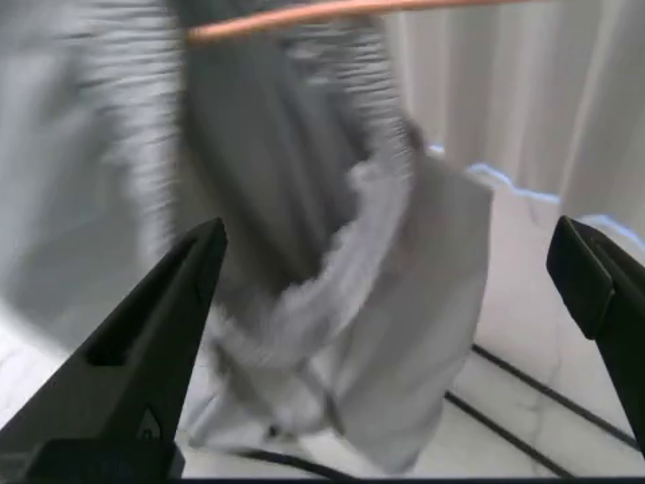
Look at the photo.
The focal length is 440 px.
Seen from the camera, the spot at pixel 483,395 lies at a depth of 102.3 centimetres.
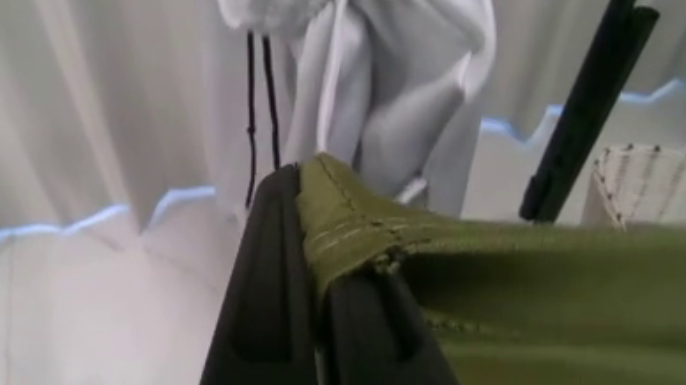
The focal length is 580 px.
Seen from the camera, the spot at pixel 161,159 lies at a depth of 127.3 centimetres.
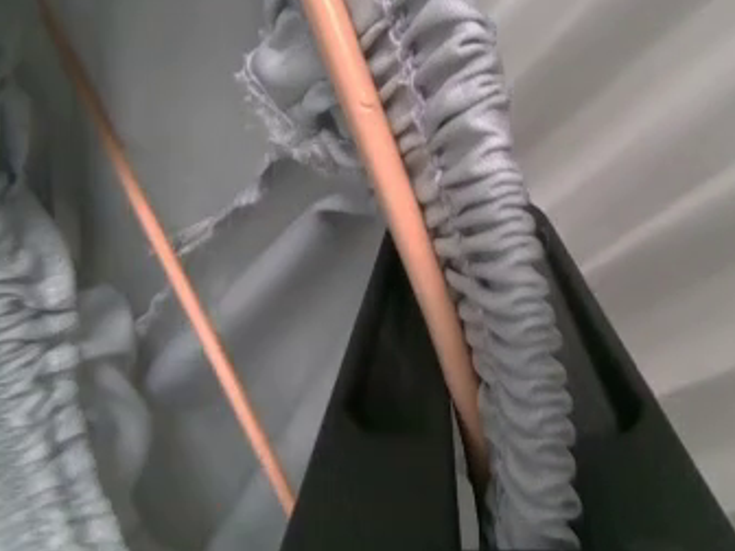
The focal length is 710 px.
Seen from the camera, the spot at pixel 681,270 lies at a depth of 117.1 centimetres.
